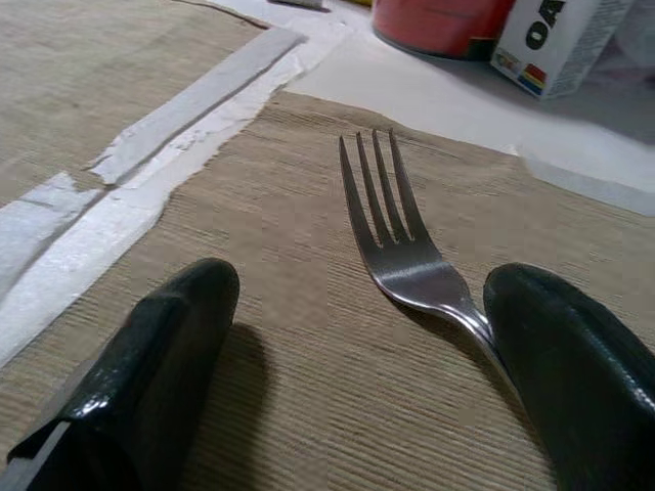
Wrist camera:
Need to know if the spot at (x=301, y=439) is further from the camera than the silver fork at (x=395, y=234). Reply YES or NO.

NO

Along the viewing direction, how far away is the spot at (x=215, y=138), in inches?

roughly 6.6 inches

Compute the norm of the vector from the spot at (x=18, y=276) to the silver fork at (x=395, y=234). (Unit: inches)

roughly 4.2 inches

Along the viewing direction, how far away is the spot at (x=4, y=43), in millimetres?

roughly 209 millimetres

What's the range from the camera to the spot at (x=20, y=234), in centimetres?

roughly 11.9 centimetres

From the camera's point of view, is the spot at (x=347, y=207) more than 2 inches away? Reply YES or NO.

YES

